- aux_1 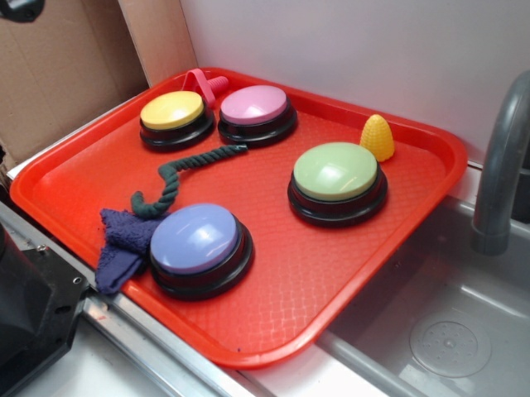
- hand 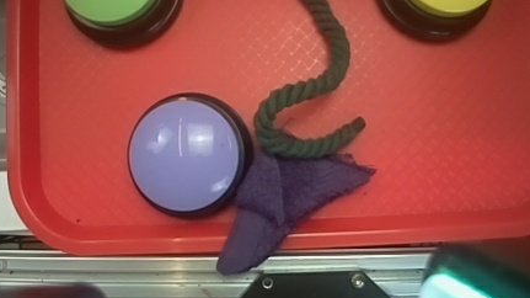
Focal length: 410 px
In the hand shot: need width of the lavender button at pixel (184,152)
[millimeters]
75mm

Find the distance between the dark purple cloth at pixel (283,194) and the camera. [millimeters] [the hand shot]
264mm

